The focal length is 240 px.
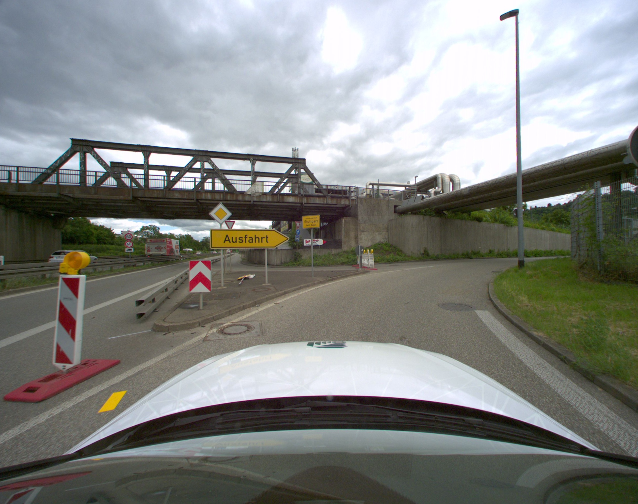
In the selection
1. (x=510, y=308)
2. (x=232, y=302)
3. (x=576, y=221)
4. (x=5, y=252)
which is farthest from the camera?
(x=5, y=252)

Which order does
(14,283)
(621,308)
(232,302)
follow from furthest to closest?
(14,283) > (232,302) > (621,308)

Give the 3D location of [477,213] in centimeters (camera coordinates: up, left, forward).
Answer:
(387, -1654, 2559)

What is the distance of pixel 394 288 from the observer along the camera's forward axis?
29.2ft

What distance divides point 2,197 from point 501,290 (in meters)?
34.6

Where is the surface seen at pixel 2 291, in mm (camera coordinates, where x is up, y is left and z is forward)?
(-1419, 11257, 8370)

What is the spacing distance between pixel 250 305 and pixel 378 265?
1350 centimetres

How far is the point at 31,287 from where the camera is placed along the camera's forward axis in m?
9.61

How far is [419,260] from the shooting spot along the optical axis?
21151 millimetres

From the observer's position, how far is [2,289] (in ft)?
28.0

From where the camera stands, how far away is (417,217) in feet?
75.3

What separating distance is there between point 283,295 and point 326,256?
15.8 m

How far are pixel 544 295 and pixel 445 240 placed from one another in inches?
761

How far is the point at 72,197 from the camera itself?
2062 centimetres

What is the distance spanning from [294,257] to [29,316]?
18647 millimetres

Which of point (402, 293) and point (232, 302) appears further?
point (402, 293)

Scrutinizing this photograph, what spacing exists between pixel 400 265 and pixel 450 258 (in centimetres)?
760

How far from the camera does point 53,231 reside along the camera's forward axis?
25252 millimetres

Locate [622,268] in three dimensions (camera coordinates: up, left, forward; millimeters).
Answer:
(-446, -7515, 6001)

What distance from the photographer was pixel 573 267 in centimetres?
882

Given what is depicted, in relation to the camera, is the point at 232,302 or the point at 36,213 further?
the point at 36,213

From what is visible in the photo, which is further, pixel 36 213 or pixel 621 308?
pixel 36 213

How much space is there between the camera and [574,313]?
15.0ft
